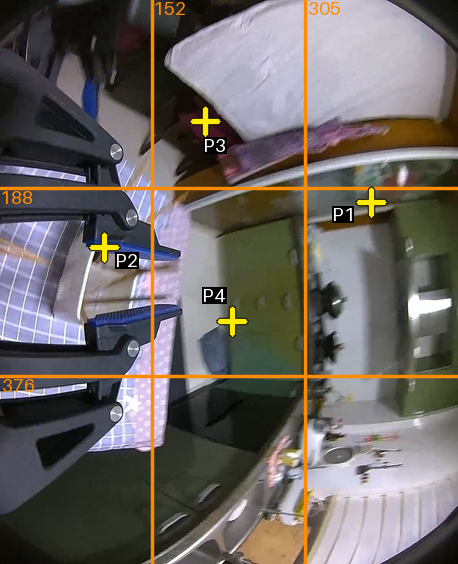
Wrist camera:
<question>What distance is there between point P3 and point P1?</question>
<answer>Approximately 1.34 meters</answer>
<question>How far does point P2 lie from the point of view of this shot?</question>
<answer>Approximately 0.07 meters</answer>
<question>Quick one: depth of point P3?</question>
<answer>Approximately 1.09 meters</answer>
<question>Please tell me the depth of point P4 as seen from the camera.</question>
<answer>Approximately 1.84 meters</answer>
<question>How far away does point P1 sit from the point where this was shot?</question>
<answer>Approximately 1.34 meters</answer>
